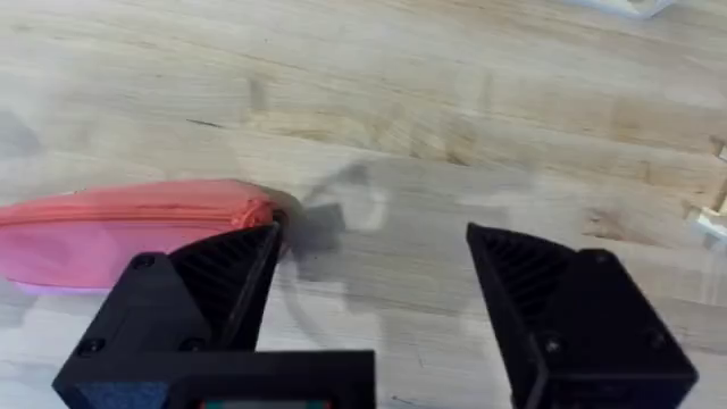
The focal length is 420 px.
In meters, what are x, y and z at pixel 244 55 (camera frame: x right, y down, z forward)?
(-0.110, -0.128, 0.368)

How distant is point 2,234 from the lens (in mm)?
274

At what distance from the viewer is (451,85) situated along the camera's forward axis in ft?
1.239

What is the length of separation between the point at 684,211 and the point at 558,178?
0.126m

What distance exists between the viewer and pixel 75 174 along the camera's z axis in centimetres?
36.0

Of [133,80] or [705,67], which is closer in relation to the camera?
[133,80]

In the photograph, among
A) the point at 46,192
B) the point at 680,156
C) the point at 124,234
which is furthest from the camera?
the point at 680,156

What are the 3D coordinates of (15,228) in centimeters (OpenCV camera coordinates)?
(-23.2, 2.0, 27.3)

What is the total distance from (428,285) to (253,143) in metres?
0.202

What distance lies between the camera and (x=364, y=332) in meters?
0.372

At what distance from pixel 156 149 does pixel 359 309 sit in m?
0.228

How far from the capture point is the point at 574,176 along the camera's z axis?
15.10 inches

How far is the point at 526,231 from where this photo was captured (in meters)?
0.381

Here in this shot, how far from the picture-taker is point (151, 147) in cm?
36.3

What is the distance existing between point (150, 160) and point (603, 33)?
0.427 m

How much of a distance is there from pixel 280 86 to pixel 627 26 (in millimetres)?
327

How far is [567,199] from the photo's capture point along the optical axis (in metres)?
0.383

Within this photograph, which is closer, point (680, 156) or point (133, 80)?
point (133, 80)

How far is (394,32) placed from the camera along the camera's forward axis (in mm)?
375

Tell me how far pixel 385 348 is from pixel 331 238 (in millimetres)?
111

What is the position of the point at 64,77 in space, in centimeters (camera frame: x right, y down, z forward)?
(-26.4, -10.5, 36.0)

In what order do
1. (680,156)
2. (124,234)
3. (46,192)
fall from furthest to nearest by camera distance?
(680,156) > (46,192) > (124,234)

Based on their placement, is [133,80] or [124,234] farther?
[133,80]
